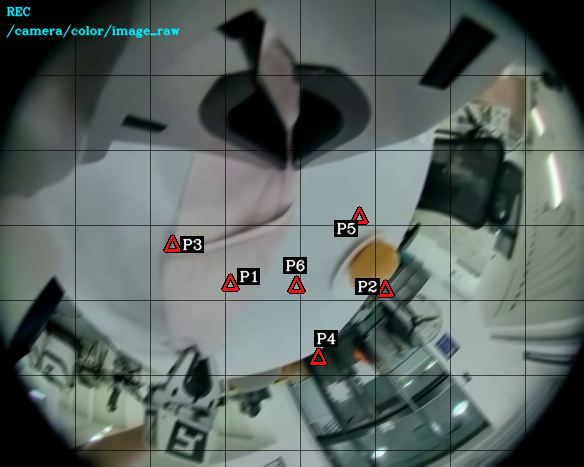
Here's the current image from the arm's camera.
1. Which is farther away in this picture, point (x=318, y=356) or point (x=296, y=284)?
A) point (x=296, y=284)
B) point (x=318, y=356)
B)
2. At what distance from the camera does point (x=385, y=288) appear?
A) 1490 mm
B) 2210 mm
B)
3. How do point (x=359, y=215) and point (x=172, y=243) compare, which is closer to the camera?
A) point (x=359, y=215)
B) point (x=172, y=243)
B)
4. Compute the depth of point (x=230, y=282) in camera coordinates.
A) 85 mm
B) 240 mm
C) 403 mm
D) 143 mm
D)
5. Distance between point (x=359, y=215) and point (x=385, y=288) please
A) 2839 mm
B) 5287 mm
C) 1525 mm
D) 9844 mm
A)
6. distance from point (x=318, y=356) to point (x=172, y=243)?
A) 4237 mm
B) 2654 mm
A)
